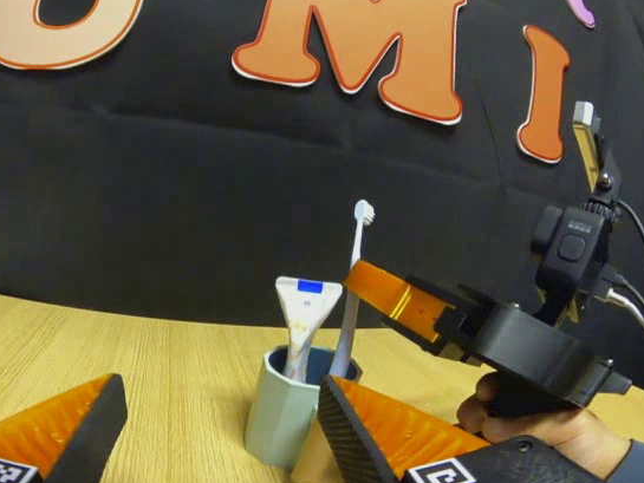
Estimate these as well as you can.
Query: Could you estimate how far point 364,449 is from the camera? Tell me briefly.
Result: Point 364,449 sits about 100 mm away.
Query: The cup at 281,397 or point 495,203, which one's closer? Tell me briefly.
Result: The cup at 281,397, I think.
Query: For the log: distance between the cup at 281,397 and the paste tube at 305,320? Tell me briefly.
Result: About 76 mm apart.
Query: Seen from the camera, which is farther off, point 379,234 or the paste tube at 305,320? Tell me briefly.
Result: Point 379,234 is more distant.
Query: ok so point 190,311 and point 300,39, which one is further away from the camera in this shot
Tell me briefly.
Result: Point 190,311 is farther.
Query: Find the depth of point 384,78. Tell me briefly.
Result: Maybe 536 mm.
